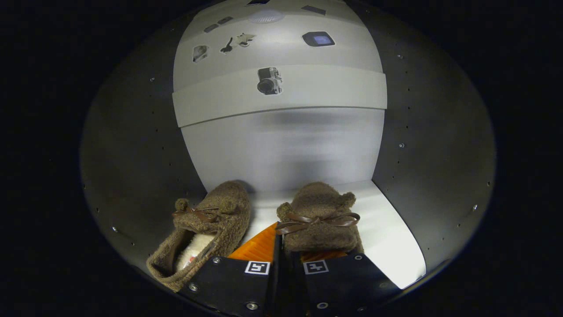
closest to cam between the spot at (220, 198) and the spot at (199, 191)? Looks like the spot at (220, 198).
closest to cam between the spot at (287, 191) and the spot at (224, 155)? Looks like the spot at (224, 155).
closest to cam between the spot at (354, 145) and the spot at (221, 75)? Looks like the spot at (221, 75).
In this picture, how far from the camera is the spot at (188, 92)? The depth is 0.157 m.
Could you tell me how far apart the spot at (224, 155) and the spot at (199, 191) really are? Approximately 0.104 m.
I'm wondering how far the spot at (287, 191) is from the spot at (354, 145). Roughly 0.150 m.
